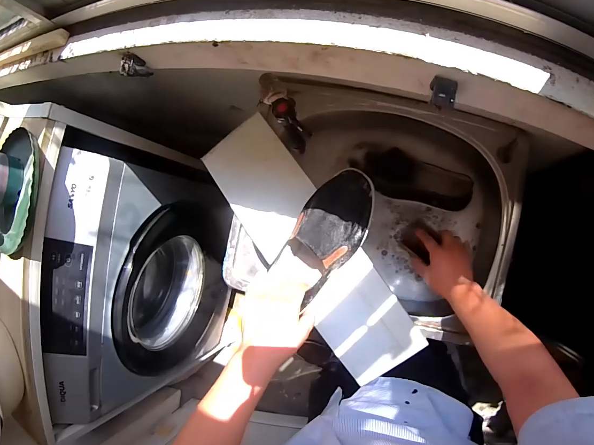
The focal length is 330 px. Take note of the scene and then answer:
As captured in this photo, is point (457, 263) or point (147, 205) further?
point (147, 205)

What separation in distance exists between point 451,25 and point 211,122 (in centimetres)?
70.3

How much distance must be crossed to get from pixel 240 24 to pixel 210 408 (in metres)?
0.407

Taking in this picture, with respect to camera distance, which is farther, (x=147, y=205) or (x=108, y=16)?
(x=147, y=205)

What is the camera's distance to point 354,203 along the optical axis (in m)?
0.490

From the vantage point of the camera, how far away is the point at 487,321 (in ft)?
1.270

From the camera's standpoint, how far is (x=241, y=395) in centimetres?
34.4

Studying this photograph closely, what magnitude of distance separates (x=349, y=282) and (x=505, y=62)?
397 millimetres

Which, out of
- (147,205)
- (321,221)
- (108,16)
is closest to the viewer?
(108,16)

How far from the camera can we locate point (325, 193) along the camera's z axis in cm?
49.2

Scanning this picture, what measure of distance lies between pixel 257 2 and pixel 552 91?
269 millimetres

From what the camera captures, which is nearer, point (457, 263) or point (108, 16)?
point (108, 16)

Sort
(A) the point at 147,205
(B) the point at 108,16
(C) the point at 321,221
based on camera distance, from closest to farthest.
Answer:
1. (B) the point at 108,16
2. (C) the point at 321,221
3. (A) the point at 147,205

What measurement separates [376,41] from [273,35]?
87 mm

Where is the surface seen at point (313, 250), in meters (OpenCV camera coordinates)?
(0.024, 0.040, 0.471)

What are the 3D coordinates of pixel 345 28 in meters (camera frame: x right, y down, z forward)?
(0.036, -0.160, 0.235)

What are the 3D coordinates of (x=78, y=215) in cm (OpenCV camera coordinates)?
(-39.6, -1.5, 49.8)

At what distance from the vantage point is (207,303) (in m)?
0.956

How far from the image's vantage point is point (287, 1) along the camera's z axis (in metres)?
0.245

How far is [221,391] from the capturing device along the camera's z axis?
34.9cm

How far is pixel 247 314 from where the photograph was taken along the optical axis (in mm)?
422

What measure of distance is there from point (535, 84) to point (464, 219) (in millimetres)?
422

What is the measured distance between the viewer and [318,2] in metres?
0.238
